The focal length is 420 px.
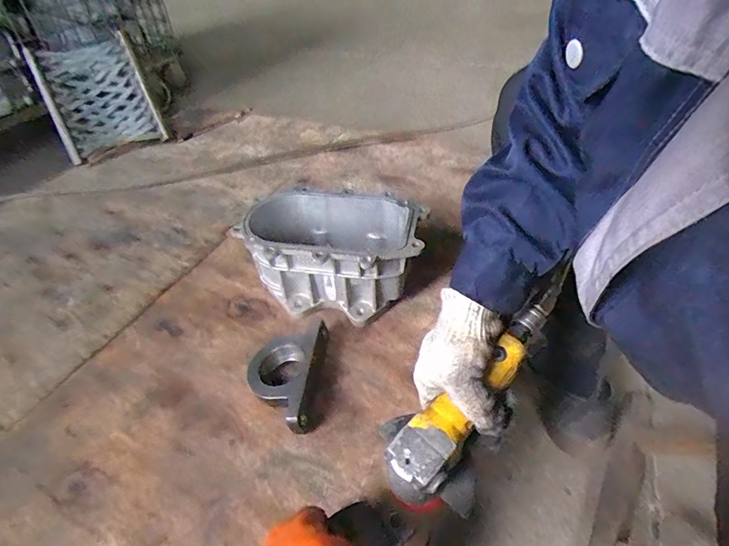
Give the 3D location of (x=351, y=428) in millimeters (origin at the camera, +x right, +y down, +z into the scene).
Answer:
(-16, 188, 503)

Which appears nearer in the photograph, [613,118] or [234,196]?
[613,118]

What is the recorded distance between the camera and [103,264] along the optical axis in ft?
2.527

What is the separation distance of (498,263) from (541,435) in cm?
35.1

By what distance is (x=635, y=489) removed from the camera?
519 millimetres

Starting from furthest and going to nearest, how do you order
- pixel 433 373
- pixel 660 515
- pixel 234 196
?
pixel 234 196, pixel 660 515, pixel 433 373

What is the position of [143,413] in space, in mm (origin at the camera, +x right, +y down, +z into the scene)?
(-283, 180, 532)

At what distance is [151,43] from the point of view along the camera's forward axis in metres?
1.368

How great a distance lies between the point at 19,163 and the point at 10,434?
114.3 centimetres

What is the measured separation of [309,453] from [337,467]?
0.037 meters

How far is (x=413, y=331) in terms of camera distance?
0.604m

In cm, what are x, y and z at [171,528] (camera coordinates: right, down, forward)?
(-20.1, 26.6, 43.4)

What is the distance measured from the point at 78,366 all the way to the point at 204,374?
194mm

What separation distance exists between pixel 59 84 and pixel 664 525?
149.1 cm

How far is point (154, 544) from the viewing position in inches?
16.67

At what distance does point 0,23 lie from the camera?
129.3 centimetres

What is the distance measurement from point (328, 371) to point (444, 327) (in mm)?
235

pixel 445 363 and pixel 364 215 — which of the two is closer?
pixel 445 363

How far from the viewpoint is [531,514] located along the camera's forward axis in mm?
524

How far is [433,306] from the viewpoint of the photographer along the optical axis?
2.075 feet

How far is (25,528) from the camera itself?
1.446ft

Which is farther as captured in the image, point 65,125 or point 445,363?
point 65,125

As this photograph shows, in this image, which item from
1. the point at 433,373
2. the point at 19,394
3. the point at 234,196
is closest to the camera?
the point at 433,373
